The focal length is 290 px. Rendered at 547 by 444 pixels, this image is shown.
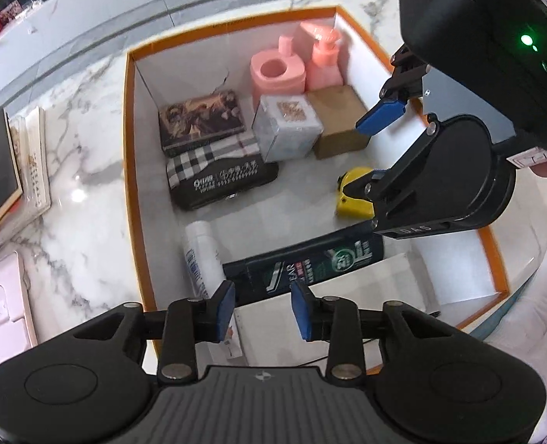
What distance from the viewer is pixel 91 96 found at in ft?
1.061

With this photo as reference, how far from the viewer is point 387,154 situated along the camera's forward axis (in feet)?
0.810

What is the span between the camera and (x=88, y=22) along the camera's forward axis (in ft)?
3.154

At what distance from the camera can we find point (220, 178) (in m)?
0.251

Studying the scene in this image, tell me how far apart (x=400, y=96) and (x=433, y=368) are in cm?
16.4

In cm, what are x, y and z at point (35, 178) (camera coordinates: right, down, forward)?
(-29.3, -5.3, 26.4)

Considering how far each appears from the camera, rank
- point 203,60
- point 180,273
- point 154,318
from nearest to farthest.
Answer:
point 154,318 → point 180,273 → point 203,60

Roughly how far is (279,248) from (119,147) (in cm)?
21.9

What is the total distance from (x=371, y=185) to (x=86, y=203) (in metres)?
0.281

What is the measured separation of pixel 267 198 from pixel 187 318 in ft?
0.612

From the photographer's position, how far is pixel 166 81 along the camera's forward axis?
24.1 cm

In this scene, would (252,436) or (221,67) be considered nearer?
(252,436)

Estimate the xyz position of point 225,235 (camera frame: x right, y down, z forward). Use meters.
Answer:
(-0.042, 0.012, 0.251)

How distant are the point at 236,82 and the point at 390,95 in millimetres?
166

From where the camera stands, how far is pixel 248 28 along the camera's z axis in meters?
0.220

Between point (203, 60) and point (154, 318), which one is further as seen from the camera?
point (203, 60)

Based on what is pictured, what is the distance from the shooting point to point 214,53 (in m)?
0.233

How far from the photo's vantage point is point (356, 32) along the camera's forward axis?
21.8 centimetres

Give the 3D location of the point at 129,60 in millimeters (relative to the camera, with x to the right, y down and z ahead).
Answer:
(-123, -140, 197)

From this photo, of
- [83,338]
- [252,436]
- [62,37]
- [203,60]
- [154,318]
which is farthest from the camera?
[62,37]

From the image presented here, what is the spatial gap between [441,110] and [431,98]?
0.012 metres

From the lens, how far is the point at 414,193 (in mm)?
117
